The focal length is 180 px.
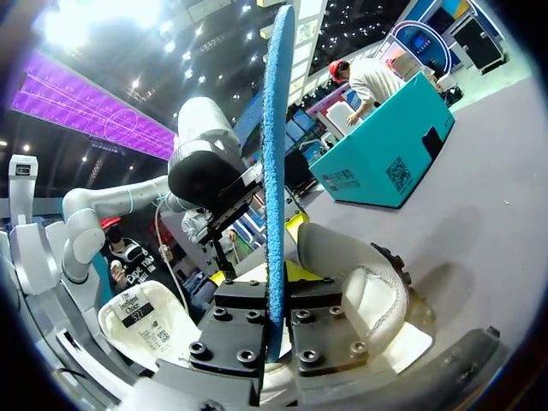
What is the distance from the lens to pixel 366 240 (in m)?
0.253

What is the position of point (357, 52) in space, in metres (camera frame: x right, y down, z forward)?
(3.607, -6.543, 5.679)

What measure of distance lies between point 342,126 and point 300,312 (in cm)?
787.2

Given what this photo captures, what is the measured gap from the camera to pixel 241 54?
4.780 metres

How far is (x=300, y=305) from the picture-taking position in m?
0.071

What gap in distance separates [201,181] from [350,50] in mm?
9181

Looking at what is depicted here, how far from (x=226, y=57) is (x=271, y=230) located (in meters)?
6.725

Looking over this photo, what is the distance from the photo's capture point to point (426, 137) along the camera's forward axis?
0.774ft

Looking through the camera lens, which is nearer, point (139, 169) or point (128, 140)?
point (128, 140)

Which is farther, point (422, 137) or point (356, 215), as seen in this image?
point (356, 215)

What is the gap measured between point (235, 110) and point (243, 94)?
767 mm

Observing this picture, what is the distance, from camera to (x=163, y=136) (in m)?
5.183

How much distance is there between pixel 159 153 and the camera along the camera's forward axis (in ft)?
18.193

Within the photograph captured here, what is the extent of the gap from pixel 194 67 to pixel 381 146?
245.27 inches

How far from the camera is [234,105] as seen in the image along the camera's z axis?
6.646 m

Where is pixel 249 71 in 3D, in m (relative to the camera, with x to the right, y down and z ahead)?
(-1.090, -4.861, 5.760)

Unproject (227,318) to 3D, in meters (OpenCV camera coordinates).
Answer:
(-0.019, 0.046, 0.056)

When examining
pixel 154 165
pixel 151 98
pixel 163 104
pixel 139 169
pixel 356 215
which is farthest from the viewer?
pixel 154 165

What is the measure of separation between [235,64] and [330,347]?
708.8cm

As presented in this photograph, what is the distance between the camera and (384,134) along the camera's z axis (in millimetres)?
235

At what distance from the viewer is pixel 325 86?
709.2 centimetres

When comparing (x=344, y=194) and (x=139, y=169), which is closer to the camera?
(x=344, y=194)

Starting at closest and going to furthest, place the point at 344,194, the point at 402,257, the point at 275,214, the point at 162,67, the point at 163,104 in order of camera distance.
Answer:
the point at 275,214, the point at 402,257, the point at 344,194, the point at 162,67, the point at 163,104
